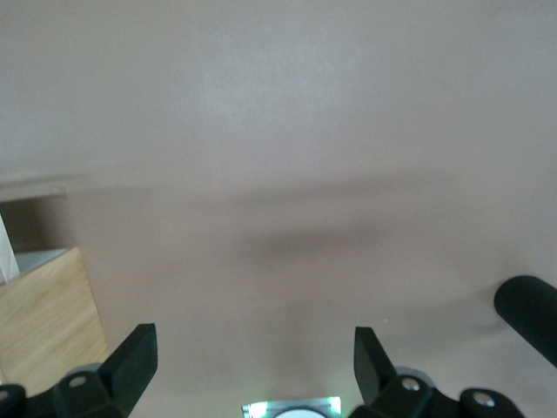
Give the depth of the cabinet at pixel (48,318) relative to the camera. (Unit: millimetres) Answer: 511 mm
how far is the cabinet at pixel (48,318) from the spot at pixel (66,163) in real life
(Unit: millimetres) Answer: 249 mm
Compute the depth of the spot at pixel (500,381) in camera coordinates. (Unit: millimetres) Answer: 636 mm
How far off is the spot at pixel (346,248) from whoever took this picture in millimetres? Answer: 578 mm
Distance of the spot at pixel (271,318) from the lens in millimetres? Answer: 616 mm
